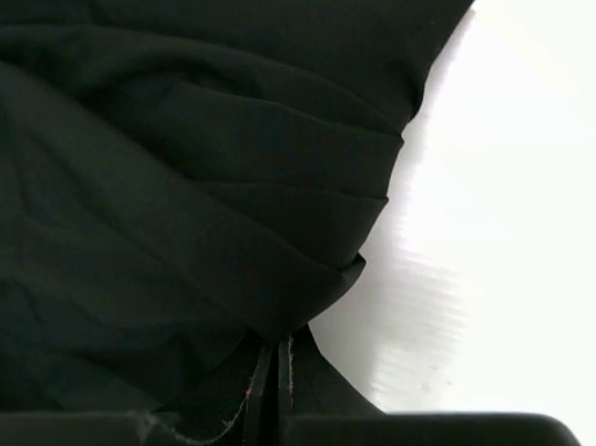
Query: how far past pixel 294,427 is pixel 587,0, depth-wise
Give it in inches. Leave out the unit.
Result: 5.0
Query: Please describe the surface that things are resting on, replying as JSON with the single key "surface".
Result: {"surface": "plain white surface"}
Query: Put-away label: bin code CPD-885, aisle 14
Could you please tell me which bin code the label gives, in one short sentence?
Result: The bin code on the label is CPD-885.
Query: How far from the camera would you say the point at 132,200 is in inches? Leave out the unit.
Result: 6.7
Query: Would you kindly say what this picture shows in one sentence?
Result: A piece of dark, creased cloth lies over a plain white surface, with the dark gripper at the bottom edge of the view.
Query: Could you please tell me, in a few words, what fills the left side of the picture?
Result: Dark, folded fabric
